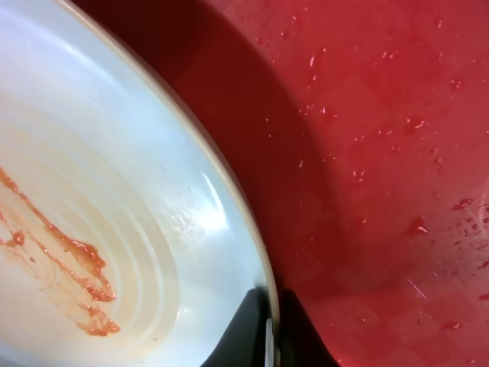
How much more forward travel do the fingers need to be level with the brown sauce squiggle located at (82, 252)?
0.011 meters
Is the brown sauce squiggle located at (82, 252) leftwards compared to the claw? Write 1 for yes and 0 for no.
1
